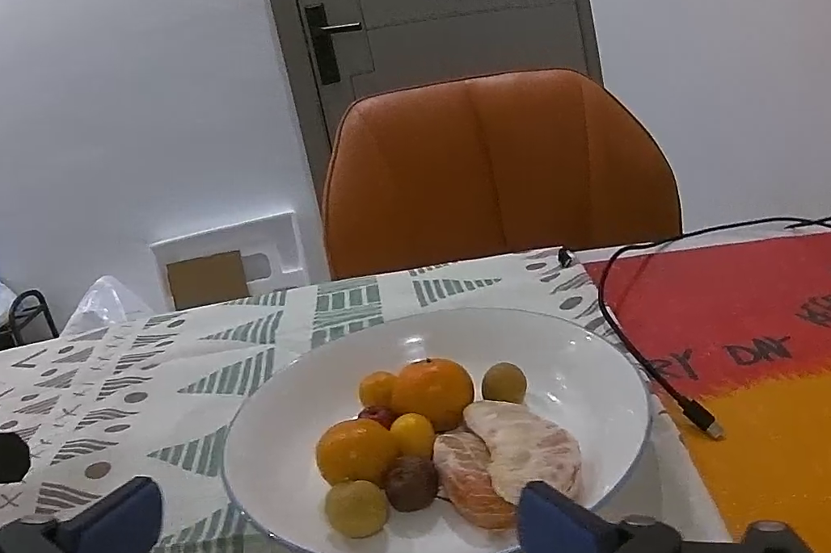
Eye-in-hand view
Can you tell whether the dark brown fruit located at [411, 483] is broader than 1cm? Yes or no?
Yes.
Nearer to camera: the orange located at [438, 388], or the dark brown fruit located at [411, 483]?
The dark brown fruit, by the look of it.
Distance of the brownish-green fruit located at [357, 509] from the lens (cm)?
Roughly 25.2cm from the viewpoint.
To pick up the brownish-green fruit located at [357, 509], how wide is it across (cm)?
About 2.8cm across.
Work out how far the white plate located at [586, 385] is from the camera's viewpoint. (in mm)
It's about 292mm away.
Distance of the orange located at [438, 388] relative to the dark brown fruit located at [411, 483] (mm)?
My estimate is 64mm.
